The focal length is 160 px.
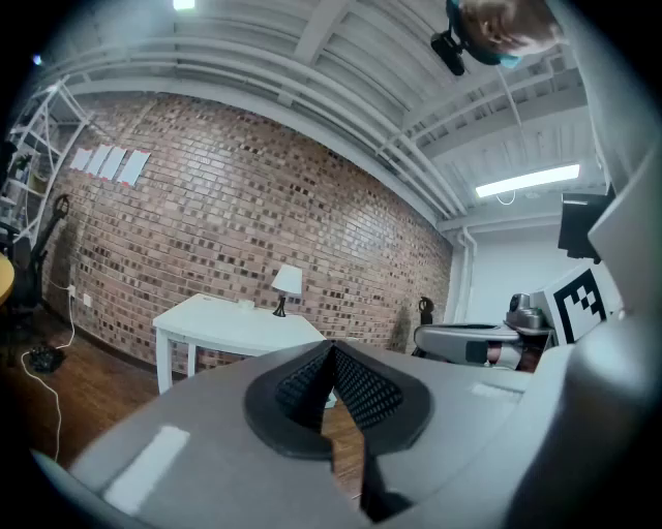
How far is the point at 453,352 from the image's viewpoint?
106mm

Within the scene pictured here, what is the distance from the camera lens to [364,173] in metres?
1.59

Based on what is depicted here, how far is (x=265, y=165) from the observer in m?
1.10

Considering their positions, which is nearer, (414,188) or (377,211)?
(377,211)

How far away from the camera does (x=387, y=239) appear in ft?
5.60

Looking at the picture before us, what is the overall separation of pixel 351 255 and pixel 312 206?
1.876 ft

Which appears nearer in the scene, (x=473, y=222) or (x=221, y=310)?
(x=221, y=310)

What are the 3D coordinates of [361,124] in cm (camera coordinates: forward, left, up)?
(114.7, -29.3, 129.7)

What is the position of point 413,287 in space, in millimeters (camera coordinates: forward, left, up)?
(1927, -1112, -321)

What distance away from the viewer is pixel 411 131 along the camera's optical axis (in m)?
1.29

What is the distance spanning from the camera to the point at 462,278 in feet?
7.11

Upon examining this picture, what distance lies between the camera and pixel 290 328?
2.825 ft

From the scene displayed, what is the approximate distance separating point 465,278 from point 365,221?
6.920 feet

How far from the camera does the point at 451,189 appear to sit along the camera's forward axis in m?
1.61

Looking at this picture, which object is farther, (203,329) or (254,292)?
(254,292)

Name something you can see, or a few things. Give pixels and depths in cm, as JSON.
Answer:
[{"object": "white table", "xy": [232, 321], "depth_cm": 67.3}]

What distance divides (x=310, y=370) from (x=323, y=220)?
4.371 feet

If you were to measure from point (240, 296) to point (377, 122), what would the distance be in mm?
2070
